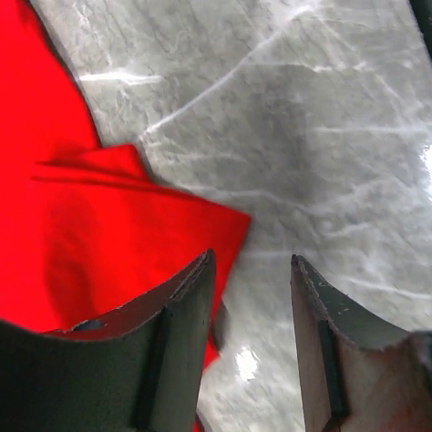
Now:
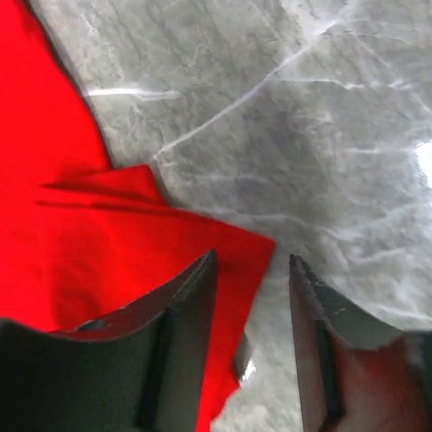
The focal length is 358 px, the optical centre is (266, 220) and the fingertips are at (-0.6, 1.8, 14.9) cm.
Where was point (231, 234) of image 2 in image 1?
[211, 210]
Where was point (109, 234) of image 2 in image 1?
[99, 209]
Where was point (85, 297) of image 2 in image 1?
[76, 268]
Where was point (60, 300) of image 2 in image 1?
[53, 271]
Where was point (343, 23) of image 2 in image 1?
[310, 9]
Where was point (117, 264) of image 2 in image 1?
[104, 238]
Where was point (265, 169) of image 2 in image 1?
[241, 148]
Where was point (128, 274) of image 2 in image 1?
[115, 248]
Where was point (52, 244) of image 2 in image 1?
[45, 217]
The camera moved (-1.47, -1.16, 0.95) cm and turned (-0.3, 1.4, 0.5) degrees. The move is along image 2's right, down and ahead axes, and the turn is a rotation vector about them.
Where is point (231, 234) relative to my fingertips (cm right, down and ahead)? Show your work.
Same point in image 1: (211, 210)
Lens distortion: small
With the camera's turn undone = (211, 210) rotated by (0.3, -1.4, -0.5) degrees = (202, 209)
Shift in x = 202 - 231 = -29 px
Pixels from centre = 202 - 266 = -64 px
Depth = (focal length × move right - pixels from centre × move ahead) / shift = (358 × (-1.47) - (-64) × 0.95) / (-29) = (-526.26 - (-60.8)) / (-29) = -465.46 / (-29) = 16.1 cm
Right of the camera = (x - centre x) × depth / focal length = (231 - 266) × 16.1 / 358 = -1.6 cm
Down from the camera = (y - centre y) × depth / focal length = (234 - 220) × 16.1 / 358 = 0.6 cm
From the fingertips = (right, down, depth) - fingertips = (-1.6, 0.6, 16.1) - (-0.6, 1.8, 14.9) = (-1.0, -1.2, 1.2) cm
Would closing now pinch that exact spot? no
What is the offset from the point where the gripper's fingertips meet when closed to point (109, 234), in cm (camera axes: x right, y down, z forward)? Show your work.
Same point in image 1: (99, 209)
Lens distortion: small
With the camera's turn undone = (99, 209) rotated by (0.3, -1.4, -0.5) degrees = (88, 208)
Shift in y = 208 - 234 = -26 px
Pixels from centre = 208 - 220 = -12 px
Depth = (focal length × move down - pixels from centre × move ahead) / shift = (358 × (-1.16) - (-12) × 0.95) / (-26) = (-415.28 - (-11.4)) / (-26) = -403.88 / (-26) = 15.5 cm
Right of the camera = (x - centre x) × depth / focal length = (109 - 266) × 15.5 / 358 = -6.8 cm
Down from the camera = (y - centre y) × depth / focal length = (234 - 220) × 15.5 / 358 = 0.6 cm
From the fingertips = (right, down, depth) - fingertips = (-6.8, 0.6, 15.5) - (-0.6, 1.8, 14.9) = (-6.2, -1.2, 0.6) cm
Would closing now pinch that exact spot? no
